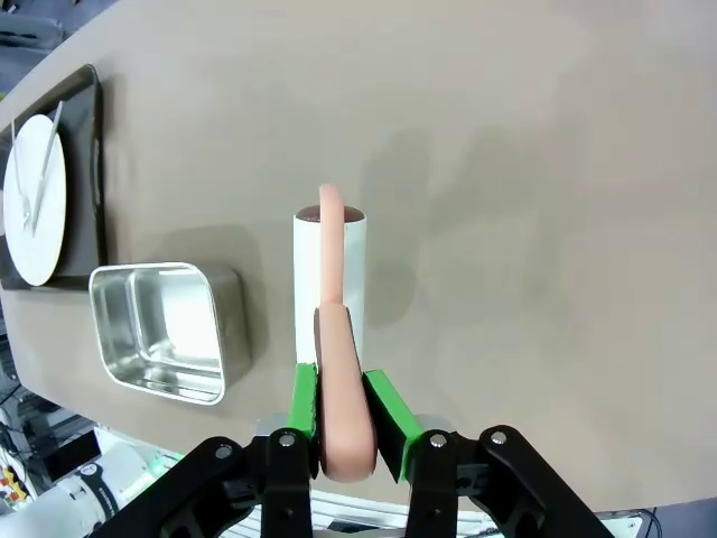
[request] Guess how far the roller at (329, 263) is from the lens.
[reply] The picture puts the roller at (329, 263) at a depth of 7.4 in.
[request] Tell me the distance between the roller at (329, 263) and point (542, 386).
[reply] The distance of the roller at (329, 263) from point (542, 386) is about 8.1 in.
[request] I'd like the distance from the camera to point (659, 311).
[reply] Point (659, 311) appears at a camera distance of 9.5 in.
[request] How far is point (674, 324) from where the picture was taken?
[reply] The camera's distance to point (674, 324) comes out to 9.4 in.
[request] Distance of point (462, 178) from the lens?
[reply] The depth of point (462, 178) is 11.0 in.
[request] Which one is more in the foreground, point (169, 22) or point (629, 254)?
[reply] Of point (169, 22) and point (629, 254), the camera is closer to point (629, 254).
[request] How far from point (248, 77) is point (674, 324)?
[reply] Going straight from point (674, 324) to point (248, 77) covers 16.0 in.
